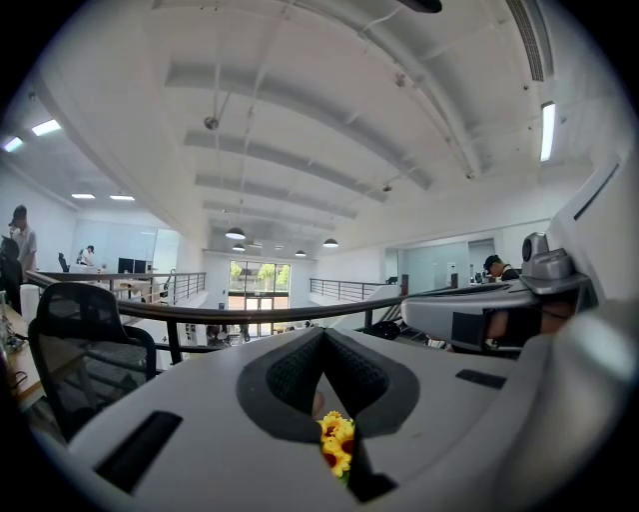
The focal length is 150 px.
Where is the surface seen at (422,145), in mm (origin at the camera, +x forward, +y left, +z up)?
(2458, -2179, 2330)

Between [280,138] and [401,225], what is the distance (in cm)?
416.1

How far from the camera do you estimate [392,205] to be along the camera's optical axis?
4.761 meters

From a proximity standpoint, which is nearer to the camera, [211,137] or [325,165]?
[211,137]

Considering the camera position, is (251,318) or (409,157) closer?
(251,318)

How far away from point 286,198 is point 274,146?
1.875 m

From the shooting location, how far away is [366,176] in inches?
152.62

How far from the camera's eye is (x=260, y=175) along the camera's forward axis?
3685 mm

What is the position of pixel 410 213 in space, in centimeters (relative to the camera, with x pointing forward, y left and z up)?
(424.8, -280.7, 126.5)

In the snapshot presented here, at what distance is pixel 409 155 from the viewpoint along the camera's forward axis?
2819 mm

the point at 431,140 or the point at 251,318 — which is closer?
the point at 251,318

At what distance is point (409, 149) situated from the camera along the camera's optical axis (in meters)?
2.648

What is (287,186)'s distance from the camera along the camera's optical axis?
4290mm

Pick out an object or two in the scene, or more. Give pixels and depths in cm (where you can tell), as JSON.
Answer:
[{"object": "sunflowers", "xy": [335, 443]}, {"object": "black railing", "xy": [199, 310], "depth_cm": 65.7}]

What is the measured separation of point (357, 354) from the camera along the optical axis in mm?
75

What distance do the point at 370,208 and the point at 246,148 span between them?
14.600 feet

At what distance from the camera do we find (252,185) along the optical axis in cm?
409.0

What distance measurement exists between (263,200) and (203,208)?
221.7 cm
